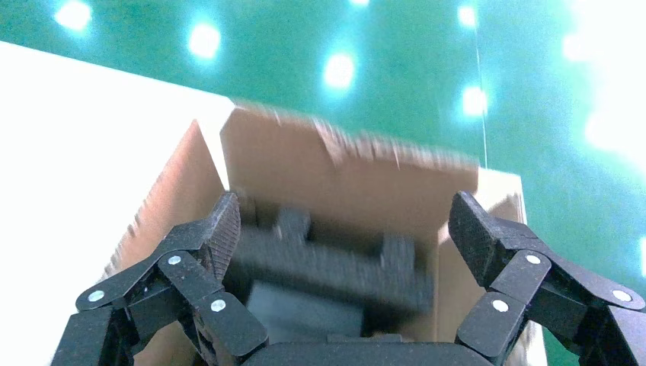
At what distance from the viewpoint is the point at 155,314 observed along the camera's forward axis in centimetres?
9.4

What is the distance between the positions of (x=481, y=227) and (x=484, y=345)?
60mm

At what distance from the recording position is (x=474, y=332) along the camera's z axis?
7.1 centimetres

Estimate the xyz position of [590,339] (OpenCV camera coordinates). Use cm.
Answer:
(7.0, 4.1, 8.7)

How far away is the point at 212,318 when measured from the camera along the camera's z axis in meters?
0.08

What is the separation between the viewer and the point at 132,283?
0.297ft

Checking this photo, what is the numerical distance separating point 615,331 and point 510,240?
3.6 cm

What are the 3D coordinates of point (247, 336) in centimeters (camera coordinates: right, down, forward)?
(-1.7, 3.2, 7.2)

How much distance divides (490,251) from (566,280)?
23 millimetres

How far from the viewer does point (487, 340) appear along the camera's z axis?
0.226 ft

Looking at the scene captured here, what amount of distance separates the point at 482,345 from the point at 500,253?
4.9cm

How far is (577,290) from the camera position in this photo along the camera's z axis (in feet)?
0.30

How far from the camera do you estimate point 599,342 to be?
8.3cm

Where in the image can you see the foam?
[328, 262]

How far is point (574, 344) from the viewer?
3.66 inches
